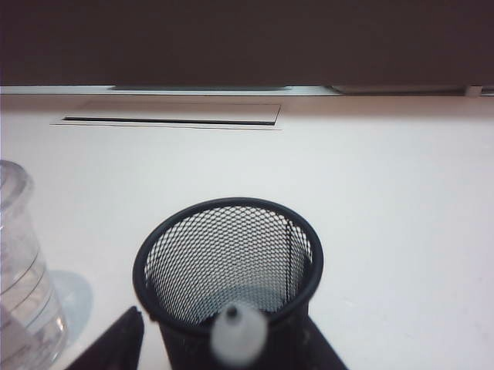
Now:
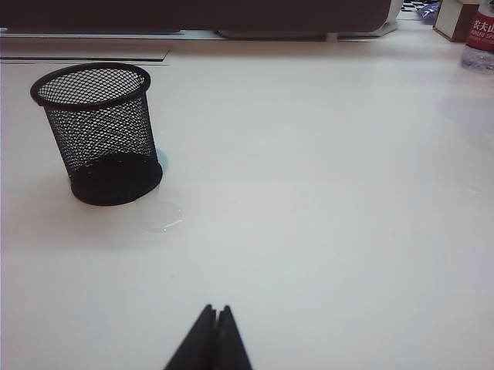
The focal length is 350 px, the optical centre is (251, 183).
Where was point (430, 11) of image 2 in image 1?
out of view
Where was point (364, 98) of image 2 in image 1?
out of view
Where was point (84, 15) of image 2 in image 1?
[191, 73]
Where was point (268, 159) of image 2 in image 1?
[454, 293]
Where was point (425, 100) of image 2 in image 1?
out of view
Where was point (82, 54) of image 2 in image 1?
[188, 115]
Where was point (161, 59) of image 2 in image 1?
[273, 122]
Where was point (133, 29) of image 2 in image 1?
[239, 86]
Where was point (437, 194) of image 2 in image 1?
out of view
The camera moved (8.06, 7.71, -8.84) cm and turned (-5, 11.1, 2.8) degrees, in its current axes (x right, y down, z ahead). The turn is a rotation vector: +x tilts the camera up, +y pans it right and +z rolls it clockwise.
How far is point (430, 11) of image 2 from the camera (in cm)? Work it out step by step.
In image 1: out of view, so can't triangulate
Depth ≈ 86.7 cm
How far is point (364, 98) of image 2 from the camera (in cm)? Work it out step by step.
In image 1: out of view, so can't triangulate
Depth ≈ 50.8 cm
